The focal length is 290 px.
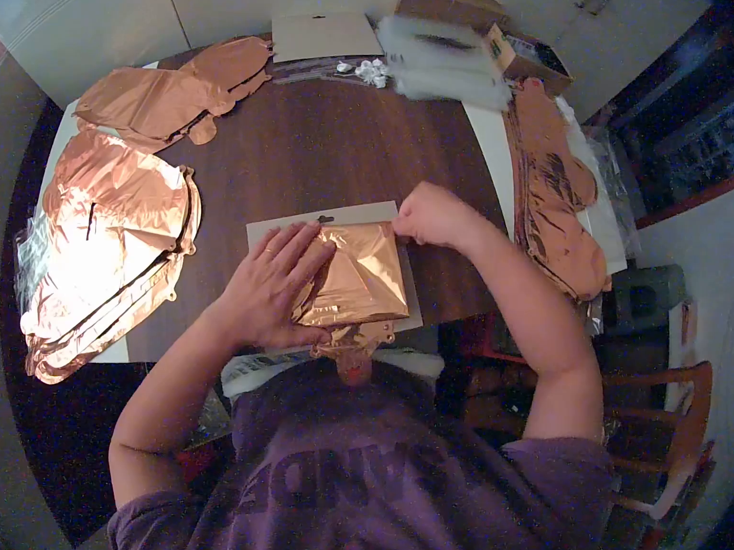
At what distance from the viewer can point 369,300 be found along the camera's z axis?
330 mm

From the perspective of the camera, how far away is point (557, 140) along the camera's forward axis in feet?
1.478

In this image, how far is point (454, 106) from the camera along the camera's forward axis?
422mm

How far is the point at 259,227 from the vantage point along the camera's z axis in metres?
0.337

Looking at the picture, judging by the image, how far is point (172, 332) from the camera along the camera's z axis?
0.306 m

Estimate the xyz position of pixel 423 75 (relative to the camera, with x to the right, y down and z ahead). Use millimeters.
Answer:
(100, -333, 403)

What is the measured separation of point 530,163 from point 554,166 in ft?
0.227

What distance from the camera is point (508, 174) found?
1.358ft

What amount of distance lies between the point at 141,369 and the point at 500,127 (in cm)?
66.8

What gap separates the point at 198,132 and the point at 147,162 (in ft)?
0.307

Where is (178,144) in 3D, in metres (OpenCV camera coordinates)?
(-0.283, -0.197, 0.344)

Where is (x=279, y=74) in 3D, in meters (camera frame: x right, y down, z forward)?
(-0.140, -0.331, 0.385)

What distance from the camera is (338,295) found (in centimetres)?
33.3

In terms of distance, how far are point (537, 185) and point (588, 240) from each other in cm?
15.2

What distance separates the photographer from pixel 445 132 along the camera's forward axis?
1.350ft

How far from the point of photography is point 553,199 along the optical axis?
0.424 meters
